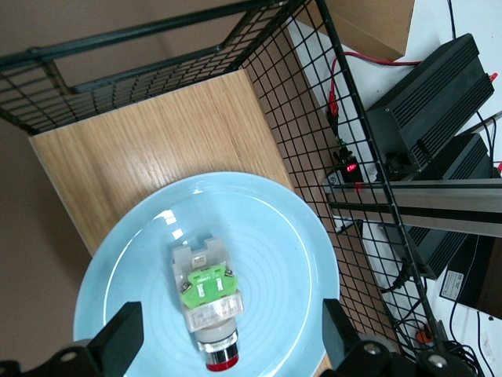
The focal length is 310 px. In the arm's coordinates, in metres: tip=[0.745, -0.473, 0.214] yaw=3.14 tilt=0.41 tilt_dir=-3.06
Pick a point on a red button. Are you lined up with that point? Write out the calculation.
Red button: at (206, 303)
Where the gripper would land: (220, 290)
Offset right in the image ≈ -0.008 m
Offset up in the image ≈ -0.007 m
Image right, in the arm's axes = (cos(yaw), sin(yaw)) = (cos(3.14), sin(3.14)) = (-1.000, 0.002)
Image up, in the arm's axes = (-sin(yaw), cos(yaw)) = (-0.002, -1.000)
Move = offset right × image right + offset up × image up = -0.008 × (-1.000, 0.002) + (-0.007) × (-0.002, -1.000) = (0.008, 0.007) m
Target = tip + move = (0.745, -0.473) + (0.008, 0.007) = (0.753, -0.466) m
Distance to move = √(0.008² + 0.007²) = 0.011 m
Lined up (within 0.02 m)? 0.011 < 0.02, so yes
